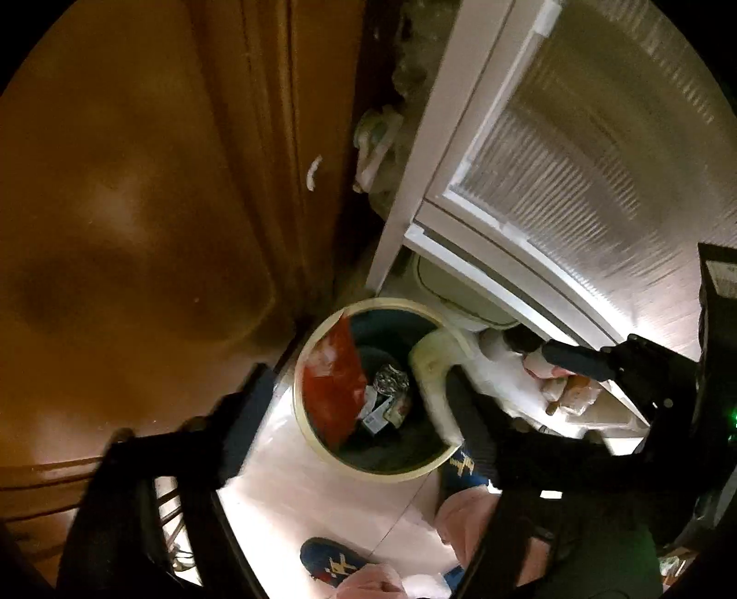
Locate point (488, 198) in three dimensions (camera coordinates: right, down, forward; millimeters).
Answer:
(84, -62, 168)

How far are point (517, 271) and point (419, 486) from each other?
500mm

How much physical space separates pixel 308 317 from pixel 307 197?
242mm

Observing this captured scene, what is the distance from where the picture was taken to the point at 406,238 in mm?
219

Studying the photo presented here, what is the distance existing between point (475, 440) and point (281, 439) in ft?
1.637

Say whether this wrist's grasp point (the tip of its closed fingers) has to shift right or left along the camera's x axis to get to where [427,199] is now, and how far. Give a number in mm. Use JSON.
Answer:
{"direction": "right", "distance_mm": 46}

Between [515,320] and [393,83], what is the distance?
284 mm

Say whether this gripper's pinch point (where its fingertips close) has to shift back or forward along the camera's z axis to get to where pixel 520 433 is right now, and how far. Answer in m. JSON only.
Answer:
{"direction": "back", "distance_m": 0.063}

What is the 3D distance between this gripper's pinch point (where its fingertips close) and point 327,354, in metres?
0.236

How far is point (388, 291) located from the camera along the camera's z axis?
0.381 metres

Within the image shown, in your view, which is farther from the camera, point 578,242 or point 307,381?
point 307,381

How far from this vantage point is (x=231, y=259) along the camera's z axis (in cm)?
15.3

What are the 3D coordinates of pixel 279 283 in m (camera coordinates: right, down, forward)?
(-0.072, -0.007, 0.241)

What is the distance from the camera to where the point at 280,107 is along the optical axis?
104mm

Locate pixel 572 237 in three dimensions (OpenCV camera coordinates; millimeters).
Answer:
(137, -36, 146)

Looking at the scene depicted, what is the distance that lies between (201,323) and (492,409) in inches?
6.54

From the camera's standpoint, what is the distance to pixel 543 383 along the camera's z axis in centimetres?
44.5

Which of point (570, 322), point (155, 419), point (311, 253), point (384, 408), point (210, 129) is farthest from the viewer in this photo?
point (384, 408)

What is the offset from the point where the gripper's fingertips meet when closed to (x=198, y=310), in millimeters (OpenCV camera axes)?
(-97, -24, 18)

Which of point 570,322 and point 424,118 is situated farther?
point 570,322

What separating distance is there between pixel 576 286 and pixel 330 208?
0.210 meters

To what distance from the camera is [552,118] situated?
9.8cm

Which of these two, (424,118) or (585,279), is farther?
(585,279)

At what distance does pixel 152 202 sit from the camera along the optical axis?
0.078 metres

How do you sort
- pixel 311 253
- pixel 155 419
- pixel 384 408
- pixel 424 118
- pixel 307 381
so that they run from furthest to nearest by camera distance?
pixel 384 408, pixel 307 381, pixel 311 253, pixel 155 419, pixel 424 118

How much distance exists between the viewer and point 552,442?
0.203ft

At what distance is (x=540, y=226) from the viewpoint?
0.158 m
